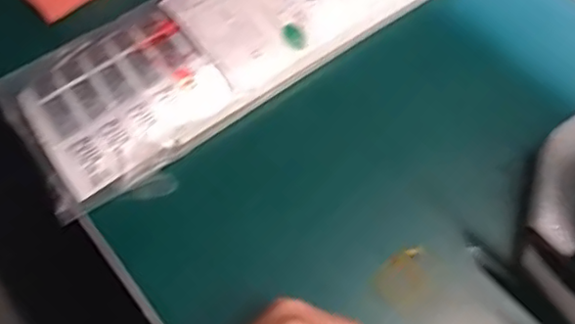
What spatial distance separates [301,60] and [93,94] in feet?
0.439

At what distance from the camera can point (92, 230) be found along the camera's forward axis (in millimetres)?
388

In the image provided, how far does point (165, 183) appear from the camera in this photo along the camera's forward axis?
39.5cm

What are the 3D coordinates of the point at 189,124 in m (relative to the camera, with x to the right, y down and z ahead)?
(-0.061, -0.024, 0.396)

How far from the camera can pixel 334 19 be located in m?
0.413

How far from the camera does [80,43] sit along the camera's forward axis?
16.76 inches

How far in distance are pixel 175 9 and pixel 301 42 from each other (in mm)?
88

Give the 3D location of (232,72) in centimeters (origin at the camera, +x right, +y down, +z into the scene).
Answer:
(-3.5, -5.8, 40.2)

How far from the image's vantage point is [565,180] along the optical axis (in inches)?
13.58

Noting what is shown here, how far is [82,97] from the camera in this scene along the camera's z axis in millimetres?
391

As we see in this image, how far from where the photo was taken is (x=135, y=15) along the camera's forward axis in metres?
0.424

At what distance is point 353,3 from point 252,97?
9.4 centimetres

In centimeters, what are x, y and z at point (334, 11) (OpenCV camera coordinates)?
(3.2, -10.1, 41.4)

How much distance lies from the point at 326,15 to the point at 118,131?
0.500 ft

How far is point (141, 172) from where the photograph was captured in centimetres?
39.0

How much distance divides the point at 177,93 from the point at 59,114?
7.2 cm

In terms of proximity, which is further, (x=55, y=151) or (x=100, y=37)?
(x=100, y=37)

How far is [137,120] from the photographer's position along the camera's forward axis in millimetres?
387
